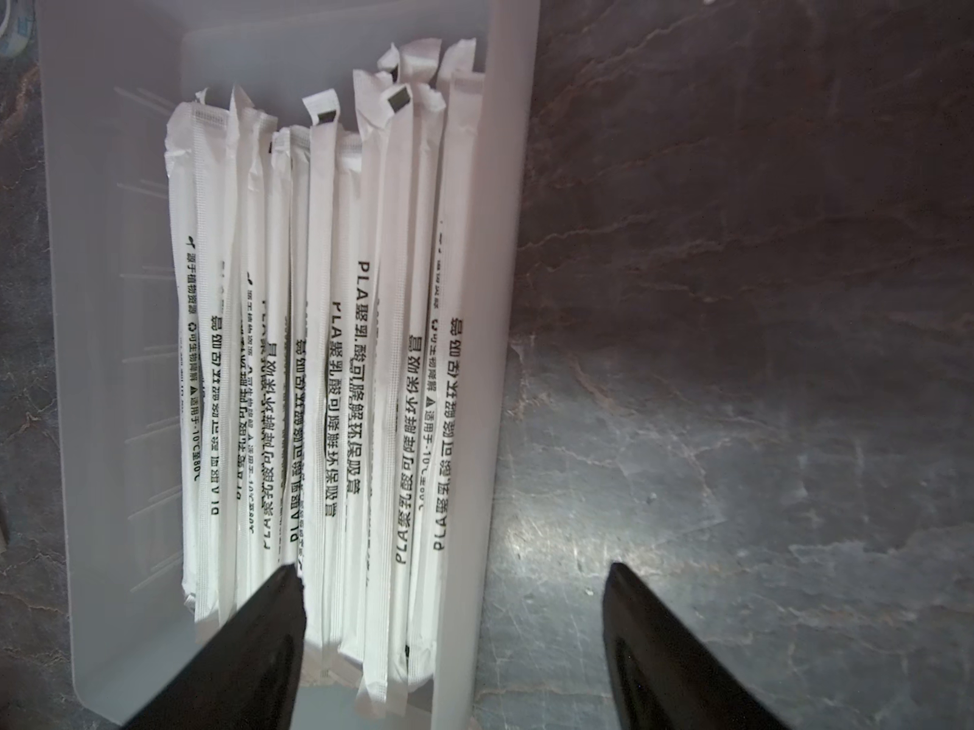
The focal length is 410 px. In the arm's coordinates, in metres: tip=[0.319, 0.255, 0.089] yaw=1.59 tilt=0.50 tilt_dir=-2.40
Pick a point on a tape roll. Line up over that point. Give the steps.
Tape roll: at (7, 36)
Where the gripper would land: (514, 473)
Gap right in the image ~ -0.291 m
Gap up in the image ~ 0.205 m
Image right, in the arm's axes = (cos(yaw), sin(yaw)) = (cos(1.59), sin(1.59)) = (-0.019, 1.000)
Image up, in the arm's axes = (-sin(yaw), cos(yaw)) = (-1.000, -0.019)
Move = gap right * image right + gap up * image up = -0.291 * (-0.019, 1.000) + 0.205 * (-1.000, -0.019) = (-0.199, -0.295) m
New position = tip + move = (0.319, 0.255) + (-0.199, -0.295) = (0.120, -0.040) m
Length of the move = sqrt((-0.199)**2 + (-0.295)**2) = 0.356 m
Lined up before moving (within 0.02 m)? 0.356 >= 0.02, so no
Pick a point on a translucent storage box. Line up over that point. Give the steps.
Translucent storage box: at (128, 54)
Where the gripper would land: (514, 473)
Gap right in the image ~ -0.166 m
Gap up in the image ~ 0.163 m
Image right, in the arm's axes = (cos(yaw), sin(yaw)) = (cos(1.59), sin(1.59)) = (-0.019, 1.000)
Image up, in the arm's axes = (-sin(yaw), cos(yaw)) = (-1.000, -0.019)
Move = gap right * image right + gap up * image up = -0.166 * (-0.019, 1.000) + 0.163 * (-1.000, -0.019) = (-0.160, -0.169) m
New position = tip + move = (0.319, 0.255) + (-0.160, -0.169) = (0.159, 0.086) m
Length of the move = sqrt((-0.160)**2 + (-0.169)**2) = 0.233 m
Lined up before moving (within 0.02 m)? 0.233 >= 0.02, so no
